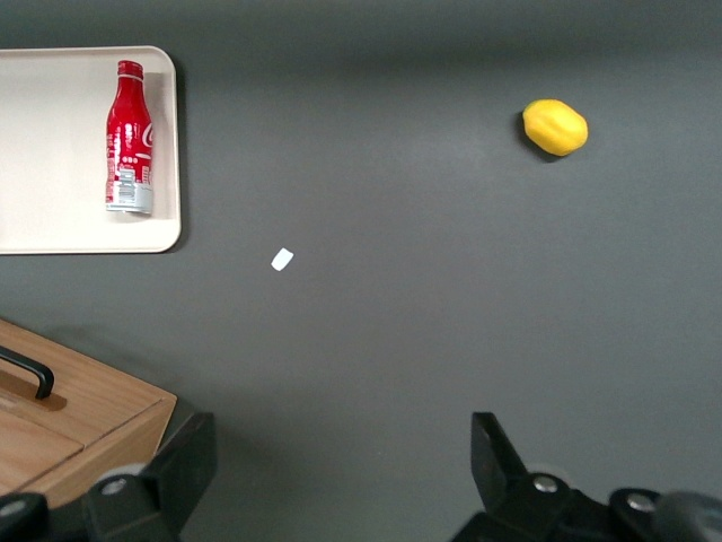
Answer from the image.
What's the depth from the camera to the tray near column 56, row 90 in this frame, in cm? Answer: It's roughly 58.3 cm from the lens.
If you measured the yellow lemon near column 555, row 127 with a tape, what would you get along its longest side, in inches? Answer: Roughly 3.1 in.
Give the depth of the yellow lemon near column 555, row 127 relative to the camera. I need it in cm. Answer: The yellow lemon near column 555, row 127 sits about 51.4 cm away.
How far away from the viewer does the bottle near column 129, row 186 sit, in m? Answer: It's about 0.550 m away.
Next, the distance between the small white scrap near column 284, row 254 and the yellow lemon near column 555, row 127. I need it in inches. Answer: Best guess: 14.6 in.
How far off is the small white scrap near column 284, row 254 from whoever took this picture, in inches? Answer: 22.8 in or so.
